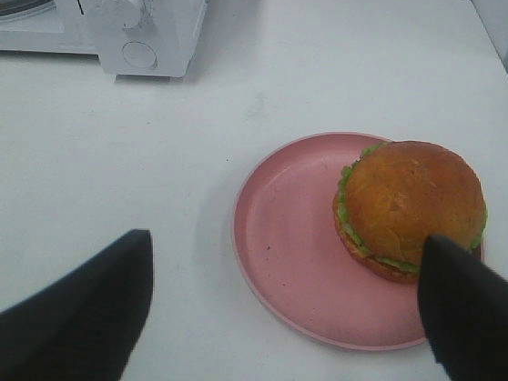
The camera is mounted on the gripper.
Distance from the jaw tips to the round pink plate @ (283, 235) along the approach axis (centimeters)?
Roughly 23.4 cm.
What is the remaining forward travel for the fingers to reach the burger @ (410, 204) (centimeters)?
About 17.2 cm.
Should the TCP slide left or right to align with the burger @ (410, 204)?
Looks like right.
